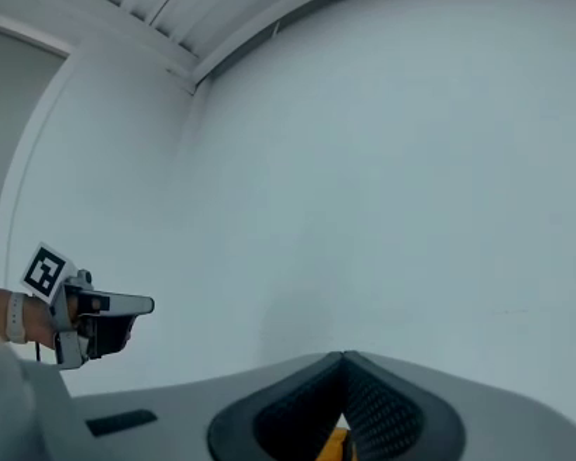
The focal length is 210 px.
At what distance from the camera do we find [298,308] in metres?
0.669

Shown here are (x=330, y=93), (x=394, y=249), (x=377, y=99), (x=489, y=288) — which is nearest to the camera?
(x=489, y=288)

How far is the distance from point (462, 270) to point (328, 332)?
1.371ft

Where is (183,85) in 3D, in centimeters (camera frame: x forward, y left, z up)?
(159.9, 91.3, 119.2)

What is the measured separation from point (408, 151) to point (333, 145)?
0.262 m

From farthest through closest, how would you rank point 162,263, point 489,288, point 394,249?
point 162,263 > point 394,249 > point 489,288

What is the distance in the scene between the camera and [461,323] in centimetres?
36.0

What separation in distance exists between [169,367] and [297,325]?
1.103 meters

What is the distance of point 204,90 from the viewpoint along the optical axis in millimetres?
1599

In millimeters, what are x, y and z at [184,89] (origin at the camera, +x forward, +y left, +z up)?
(1611, 898, 1157)

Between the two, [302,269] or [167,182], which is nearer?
[302,269]

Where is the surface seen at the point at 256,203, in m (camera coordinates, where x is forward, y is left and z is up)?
(0.896, 0.131, 0.113)

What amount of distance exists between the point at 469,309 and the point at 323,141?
0.705 meters

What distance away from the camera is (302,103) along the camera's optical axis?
864 mm

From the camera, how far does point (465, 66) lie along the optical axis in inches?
17.75

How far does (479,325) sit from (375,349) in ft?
0.910

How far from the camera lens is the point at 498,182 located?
14.23 inches

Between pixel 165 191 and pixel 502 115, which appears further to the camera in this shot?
pixel 165 191

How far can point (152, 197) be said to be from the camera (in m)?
1.377

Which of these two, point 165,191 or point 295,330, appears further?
point 165,191

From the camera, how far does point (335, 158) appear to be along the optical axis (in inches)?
27.37

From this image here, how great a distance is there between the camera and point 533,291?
0.860 feet

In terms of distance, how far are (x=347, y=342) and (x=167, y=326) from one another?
1.202 meters
